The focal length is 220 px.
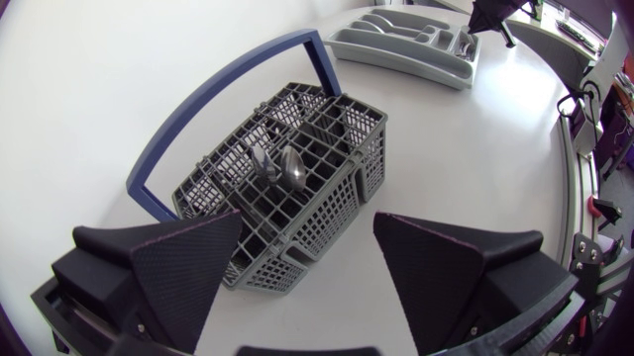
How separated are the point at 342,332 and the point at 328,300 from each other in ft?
0.149

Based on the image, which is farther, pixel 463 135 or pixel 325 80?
pixel 463 135

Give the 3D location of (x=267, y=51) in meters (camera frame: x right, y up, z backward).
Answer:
(-0.032, 0.089, -0.165)

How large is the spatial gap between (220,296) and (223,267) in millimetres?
244

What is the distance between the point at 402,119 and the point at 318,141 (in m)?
0.215

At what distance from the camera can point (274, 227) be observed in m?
0.179

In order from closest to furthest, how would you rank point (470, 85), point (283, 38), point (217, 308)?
point (283, 38)
point (217, 308)
point (470, 85)

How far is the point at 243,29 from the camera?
2.066ft

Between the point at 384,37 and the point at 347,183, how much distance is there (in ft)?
1.379

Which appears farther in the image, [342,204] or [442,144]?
[442,144]

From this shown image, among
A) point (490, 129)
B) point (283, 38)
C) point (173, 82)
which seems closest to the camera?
point (283, 38)

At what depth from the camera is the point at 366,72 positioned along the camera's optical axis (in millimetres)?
460

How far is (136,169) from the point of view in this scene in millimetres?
136

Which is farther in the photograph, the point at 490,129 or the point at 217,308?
the point at 490,129

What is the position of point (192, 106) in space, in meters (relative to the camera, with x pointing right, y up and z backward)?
(-0.083, 0.040, -0.143)

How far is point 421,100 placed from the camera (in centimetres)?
36.9

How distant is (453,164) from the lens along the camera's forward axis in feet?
0.916

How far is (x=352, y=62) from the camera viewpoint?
1.638 feet

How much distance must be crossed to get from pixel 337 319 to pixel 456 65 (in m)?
0.509

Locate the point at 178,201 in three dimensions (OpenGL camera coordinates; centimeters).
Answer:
(-14.5, -4.5, -22.1)

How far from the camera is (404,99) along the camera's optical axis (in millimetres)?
381

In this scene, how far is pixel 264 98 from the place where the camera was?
0.505m

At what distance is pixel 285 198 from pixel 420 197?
0.188 m
